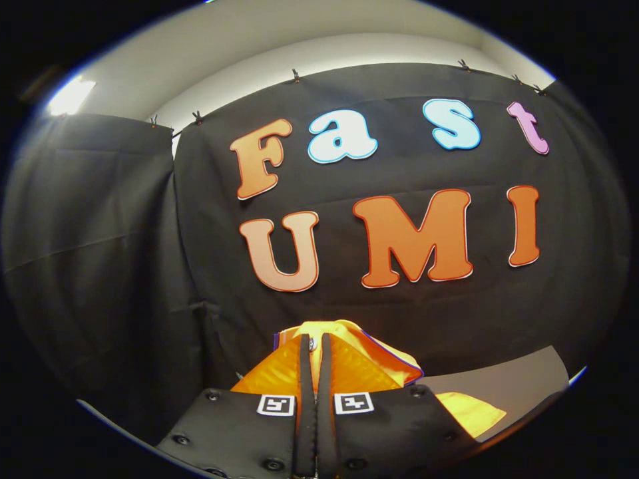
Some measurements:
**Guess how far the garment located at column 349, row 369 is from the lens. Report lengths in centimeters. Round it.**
9 centimeters or so.

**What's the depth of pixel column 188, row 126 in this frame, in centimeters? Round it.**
Somewhere near 85 centimeters.

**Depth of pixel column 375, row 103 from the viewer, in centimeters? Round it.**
Its depth is about 62 centimeters.

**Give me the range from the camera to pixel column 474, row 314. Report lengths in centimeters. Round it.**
Maybe 58 centimeters.

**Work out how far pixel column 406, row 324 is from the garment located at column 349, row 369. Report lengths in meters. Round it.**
0.70 meters

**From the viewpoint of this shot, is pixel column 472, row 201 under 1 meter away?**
yes

